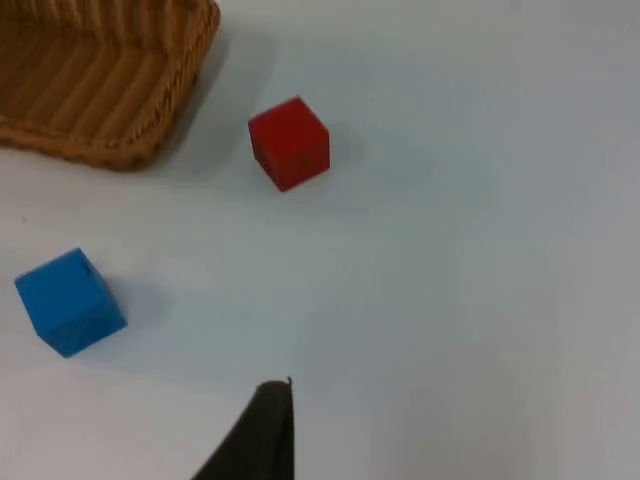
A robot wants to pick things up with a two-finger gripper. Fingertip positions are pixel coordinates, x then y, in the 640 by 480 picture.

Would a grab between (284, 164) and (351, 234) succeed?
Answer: No

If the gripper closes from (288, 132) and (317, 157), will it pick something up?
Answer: No

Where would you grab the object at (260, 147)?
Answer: [[256, 182], [339, 143]]

